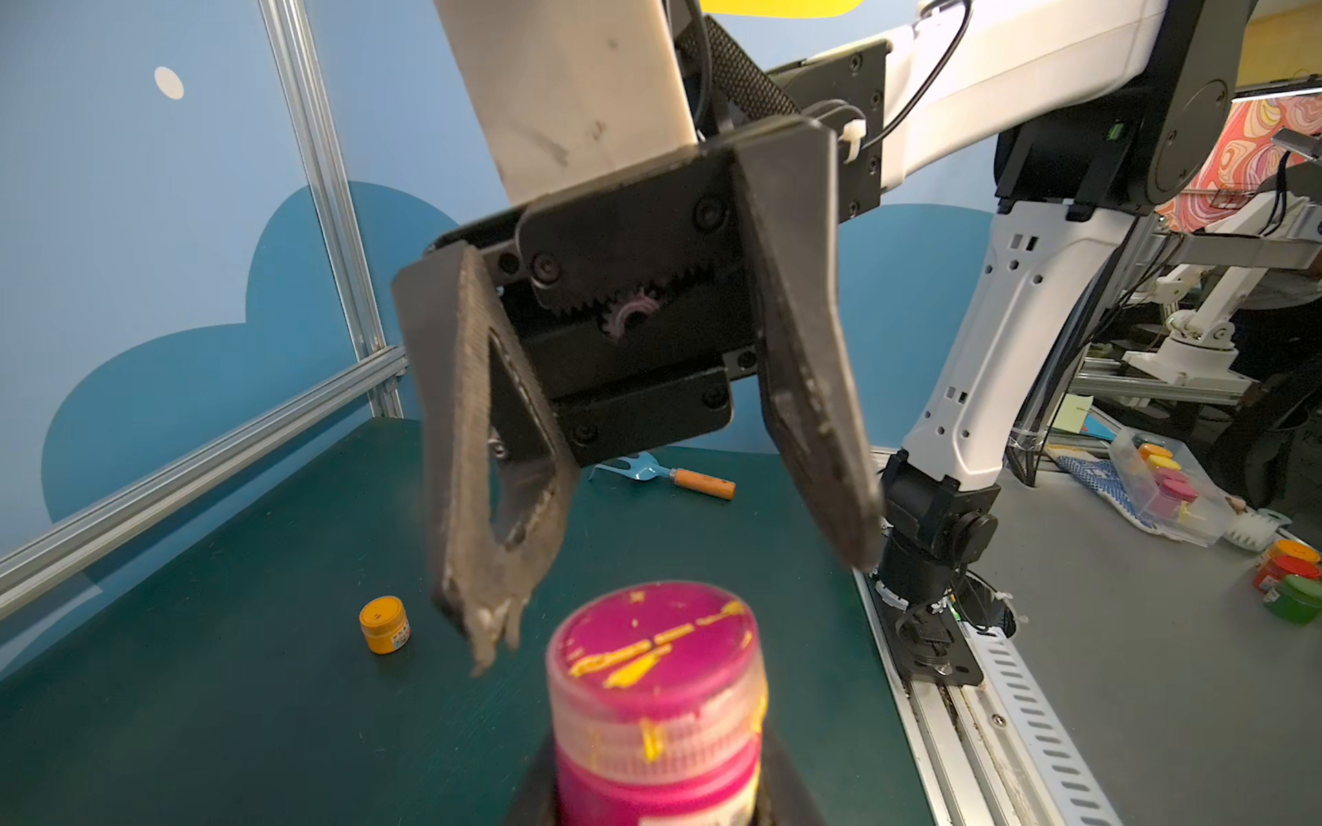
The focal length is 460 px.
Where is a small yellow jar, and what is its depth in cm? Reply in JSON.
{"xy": [384, 624], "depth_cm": 37.9}
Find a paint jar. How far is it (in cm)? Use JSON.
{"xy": [658, 778], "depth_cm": 6.0}
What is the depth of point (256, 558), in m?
0.469
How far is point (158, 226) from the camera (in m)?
0.441
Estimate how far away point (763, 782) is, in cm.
7.3
